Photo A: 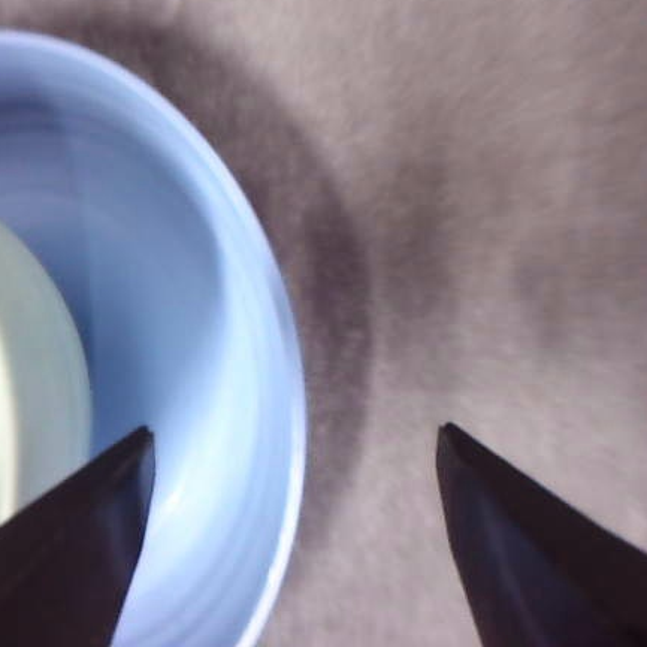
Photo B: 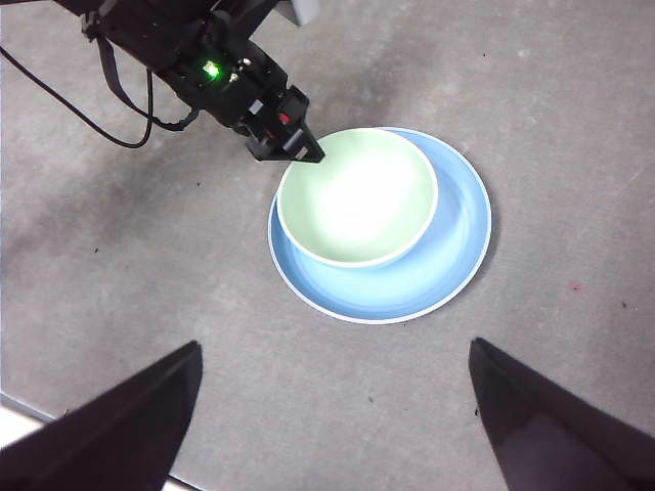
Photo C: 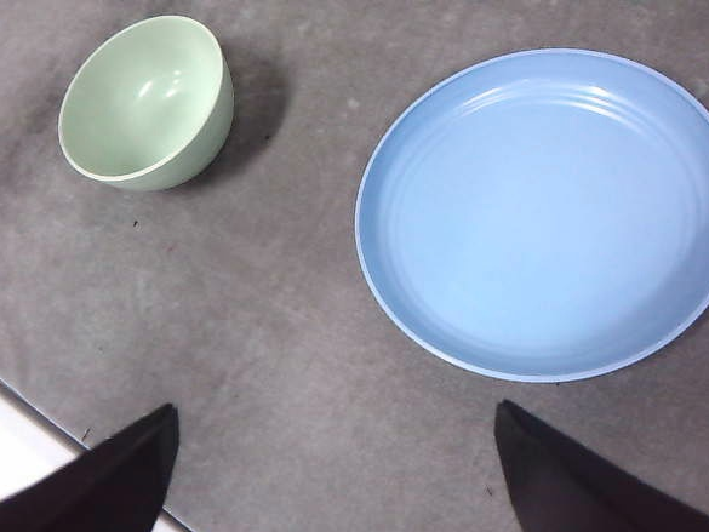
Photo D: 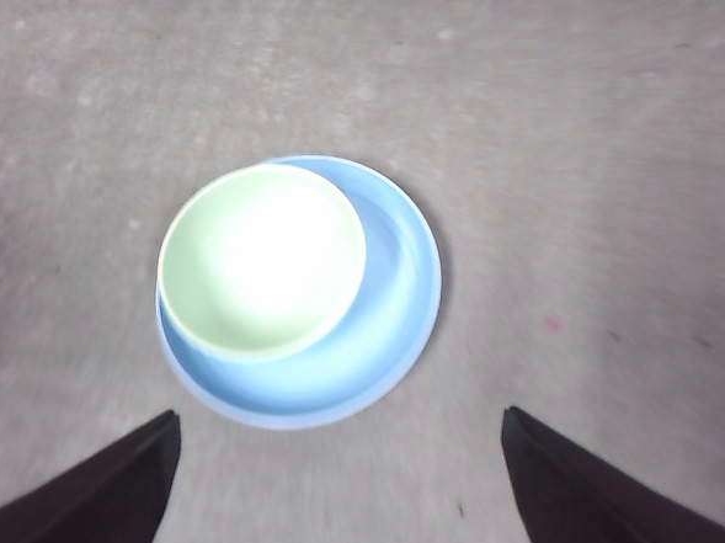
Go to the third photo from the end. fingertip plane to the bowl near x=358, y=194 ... 12.7 inches
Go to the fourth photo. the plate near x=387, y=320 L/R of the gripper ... right
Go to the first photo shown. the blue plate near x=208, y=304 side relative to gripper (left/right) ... left
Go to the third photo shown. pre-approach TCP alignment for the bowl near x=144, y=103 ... 6.0 inches to the left, then 2.0 inches up
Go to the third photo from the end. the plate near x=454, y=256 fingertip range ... 12.1 inches
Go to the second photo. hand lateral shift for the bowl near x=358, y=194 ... 0.9 inches to the right
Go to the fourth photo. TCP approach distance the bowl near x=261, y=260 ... 11.8 inches
